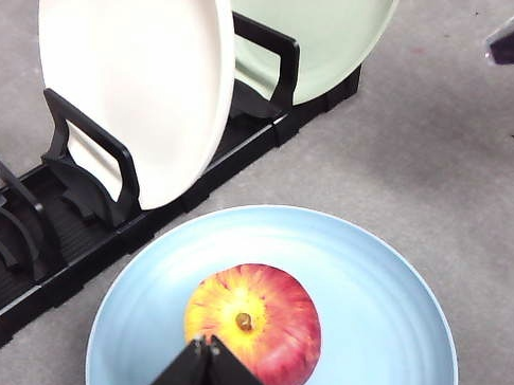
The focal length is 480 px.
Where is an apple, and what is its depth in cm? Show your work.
Location: (253, 306)
Opposite edges: (200, 284), (318, 356)
Apparent size = sqrt((318 - 200)**2 + (356 - 284)**2) = 138 px
Actual size ~ 6.9 cm
Depth = focal length * actual size / apparent size = 480 * 6.9 / 138 = 24.0 cm
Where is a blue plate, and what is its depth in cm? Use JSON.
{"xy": [383, 383], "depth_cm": 27.0}
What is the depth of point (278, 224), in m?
0.333
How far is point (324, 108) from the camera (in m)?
0.417
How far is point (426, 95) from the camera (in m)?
0.419
